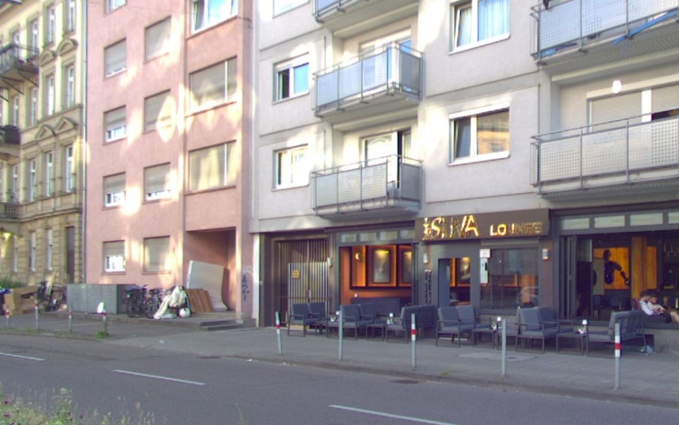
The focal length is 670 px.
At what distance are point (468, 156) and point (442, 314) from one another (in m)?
4.24

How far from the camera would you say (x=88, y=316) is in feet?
97.2

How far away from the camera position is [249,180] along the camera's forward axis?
23.7 metres

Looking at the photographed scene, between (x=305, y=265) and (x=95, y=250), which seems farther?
(x=95, y=250)

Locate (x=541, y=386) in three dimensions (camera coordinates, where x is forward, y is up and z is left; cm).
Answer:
(989, -259, -310)

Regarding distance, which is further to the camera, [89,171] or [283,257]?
[89,171]

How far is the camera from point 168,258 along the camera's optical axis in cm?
2768

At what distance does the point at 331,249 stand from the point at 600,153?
31.0 ft

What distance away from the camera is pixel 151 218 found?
94.9 ft

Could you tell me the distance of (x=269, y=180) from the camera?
2281 centimetres

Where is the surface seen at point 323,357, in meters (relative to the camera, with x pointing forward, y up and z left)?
(14.76, -3.11, 0.33)

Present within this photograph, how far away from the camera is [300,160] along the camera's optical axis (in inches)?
892

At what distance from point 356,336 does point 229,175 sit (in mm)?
9202

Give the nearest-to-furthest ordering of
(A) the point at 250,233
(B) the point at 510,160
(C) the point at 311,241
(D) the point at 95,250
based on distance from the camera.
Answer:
1. (B) the point at 510,160
2. (C) the point at 311,241
3. (A) the point at 250,233
4. (D) the point at 95,250

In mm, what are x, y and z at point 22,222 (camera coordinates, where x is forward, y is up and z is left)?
(38649, -607, 16832)

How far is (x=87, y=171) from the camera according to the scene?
110 feet

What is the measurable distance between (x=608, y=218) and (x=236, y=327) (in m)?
13.1

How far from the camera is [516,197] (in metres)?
15.7

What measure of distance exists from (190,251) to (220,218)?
2.61 meters

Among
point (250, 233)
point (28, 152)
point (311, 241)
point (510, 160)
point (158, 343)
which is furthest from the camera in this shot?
point (28, 152)

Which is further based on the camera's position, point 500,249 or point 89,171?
point 89,171

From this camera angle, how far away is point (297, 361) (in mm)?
14183

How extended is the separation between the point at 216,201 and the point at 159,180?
5060 millimetres
